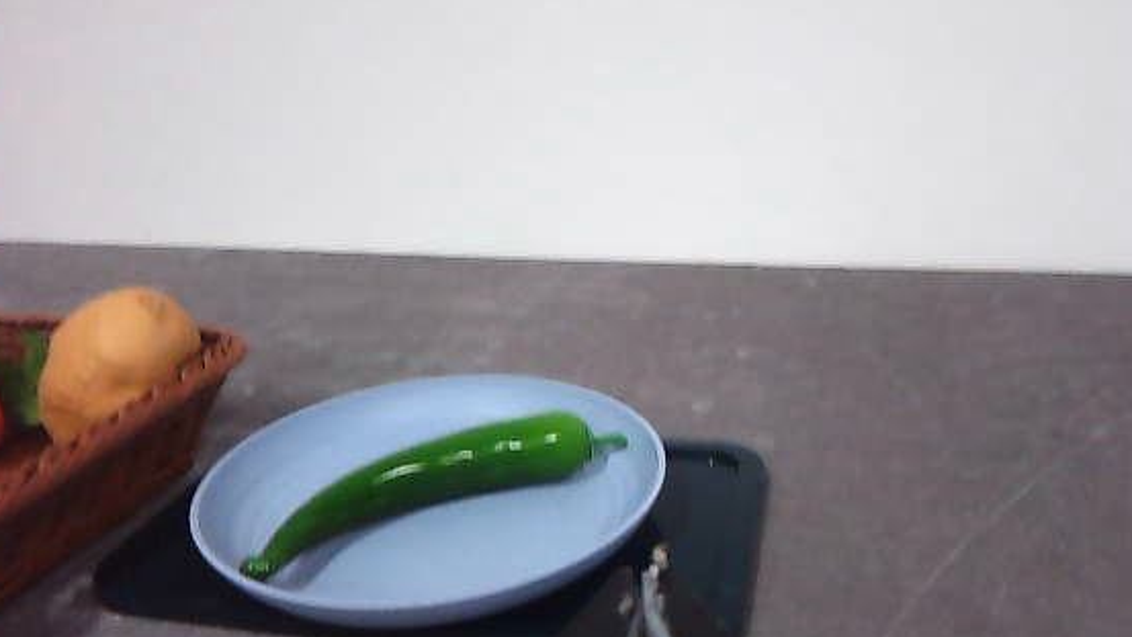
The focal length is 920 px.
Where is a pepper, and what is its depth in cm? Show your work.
Location: (432, 482)
Edge pixels: (278, 531), (591, 429)
Size in pixels = √((591 − 278)² + (531 − 429)²) = 329 px
Physical size ≈ 14.1 cm
Distance from the camera = focal length × physical size ÷ size in pixels = 920 × 14.1 ÷ 329 = 39.4 cm
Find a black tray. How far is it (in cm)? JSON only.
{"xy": [719, 521], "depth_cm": 41.0}
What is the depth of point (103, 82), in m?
0.771
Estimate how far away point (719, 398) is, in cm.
52.8
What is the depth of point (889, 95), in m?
0.678
